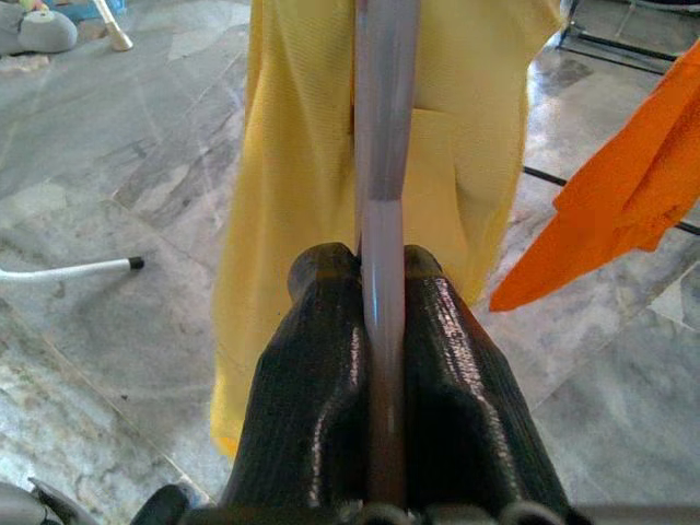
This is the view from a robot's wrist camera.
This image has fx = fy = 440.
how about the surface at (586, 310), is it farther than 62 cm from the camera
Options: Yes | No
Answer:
Yes
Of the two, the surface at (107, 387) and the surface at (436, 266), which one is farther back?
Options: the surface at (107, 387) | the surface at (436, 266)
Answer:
the surface at (107, 387)
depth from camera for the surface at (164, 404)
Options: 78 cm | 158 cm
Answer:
78 cm
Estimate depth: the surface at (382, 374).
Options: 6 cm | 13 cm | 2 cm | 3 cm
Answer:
6 cm
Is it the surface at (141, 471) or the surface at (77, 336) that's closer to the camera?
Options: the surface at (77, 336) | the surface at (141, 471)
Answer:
the surface at (141, 471)
